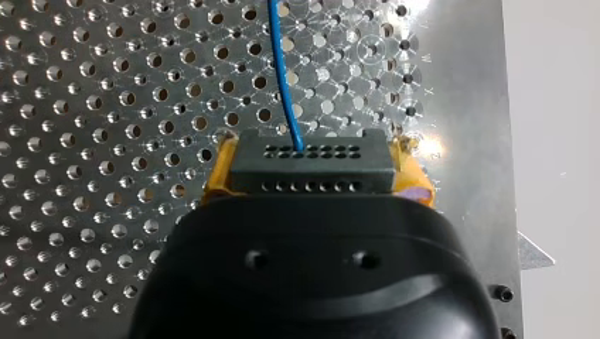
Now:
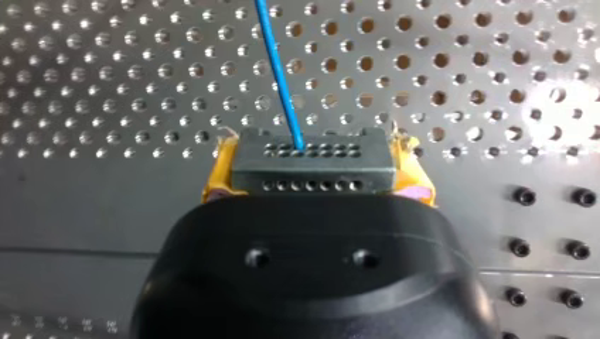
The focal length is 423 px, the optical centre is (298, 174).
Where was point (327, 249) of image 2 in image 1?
on the gripper
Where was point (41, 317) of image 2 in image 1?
out of view
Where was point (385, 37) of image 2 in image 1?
out of view
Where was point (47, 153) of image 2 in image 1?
out of view
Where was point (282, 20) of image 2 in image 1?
out of view
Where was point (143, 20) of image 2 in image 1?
out of view
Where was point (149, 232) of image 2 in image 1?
out of view
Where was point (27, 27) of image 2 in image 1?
out of view
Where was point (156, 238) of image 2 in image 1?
out of view
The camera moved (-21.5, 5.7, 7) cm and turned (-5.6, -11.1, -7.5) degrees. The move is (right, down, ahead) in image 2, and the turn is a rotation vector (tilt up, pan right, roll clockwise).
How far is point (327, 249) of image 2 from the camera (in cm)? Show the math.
Match in image 1: it moves with the camera, so can't triangulate
Estimated depth ≈ 7.9 cm
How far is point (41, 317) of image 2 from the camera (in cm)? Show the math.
Match in image 1: out of view, so can't triangulate
Estimated depth ≈ 31.5 cm
